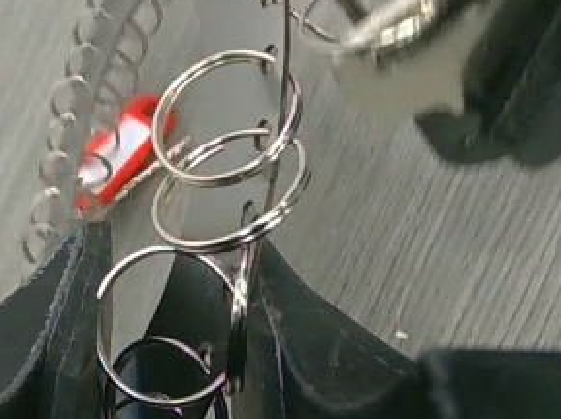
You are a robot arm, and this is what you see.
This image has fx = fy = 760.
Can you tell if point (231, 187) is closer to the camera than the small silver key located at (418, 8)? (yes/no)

no

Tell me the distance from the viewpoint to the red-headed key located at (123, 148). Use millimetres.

236 mm from the camera.

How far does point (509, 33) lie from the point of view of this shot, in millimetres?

That's 95 mm.

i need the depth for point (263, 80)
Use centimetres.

Point (263, 80) sits about 12.8 cm away.

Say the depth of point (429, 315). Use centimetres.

It's about 22.6 cm away.

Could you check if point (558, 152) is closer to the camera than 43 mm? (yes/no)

no

